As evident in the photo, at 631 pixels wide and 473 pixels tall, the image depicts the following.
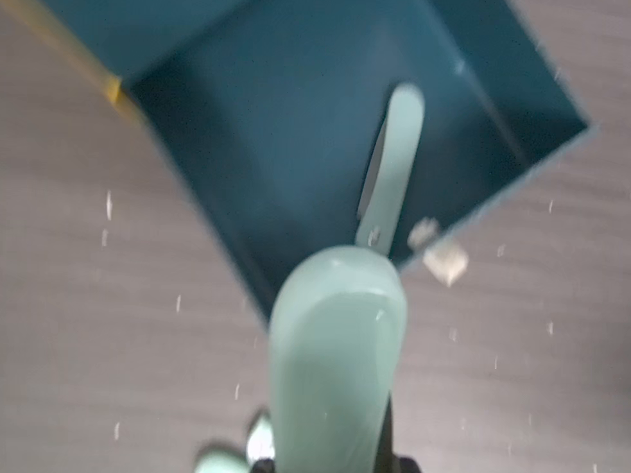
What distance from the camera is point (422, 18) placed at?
27.0 cm

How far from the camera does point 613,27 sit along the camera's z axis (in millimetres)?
286

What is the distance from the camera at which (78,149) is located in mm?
255

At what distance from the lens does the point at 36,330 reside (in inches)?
9.60

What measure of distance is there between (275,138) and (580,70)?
0.672ft

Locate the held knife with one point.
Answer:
(332, 371)

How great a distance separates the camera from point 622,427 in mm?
259

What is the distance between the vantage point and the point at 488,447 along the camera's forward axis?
253 mm

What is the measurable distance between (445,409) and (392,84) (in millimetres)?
187

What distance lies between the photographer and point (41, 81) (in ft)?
0.84

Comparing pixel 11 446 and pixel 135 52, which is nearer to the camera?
pixel 135 52

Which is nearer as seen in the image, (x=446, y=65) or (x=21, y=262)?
(x=21, y=262)

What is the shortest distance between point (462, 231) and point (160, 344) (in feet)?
0.63

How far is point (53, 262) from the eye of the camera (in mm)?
248

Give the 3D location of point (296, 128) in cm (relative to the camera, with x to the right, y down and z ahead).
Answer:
(-1.1, -6.1, 26.0)

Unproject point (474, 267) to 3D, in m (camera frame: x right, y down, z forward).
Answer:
(0.098, 0.018, 0.263)

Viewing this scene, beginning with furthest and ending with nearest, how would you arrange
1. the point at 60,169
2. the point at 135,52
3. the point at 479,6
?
the point at 60,169, the point at 479,6, the point at 135,52

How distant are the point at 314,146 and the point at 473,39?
0.11m

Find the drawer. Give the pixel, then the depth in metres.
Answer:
[497, 71], 0.246 metres
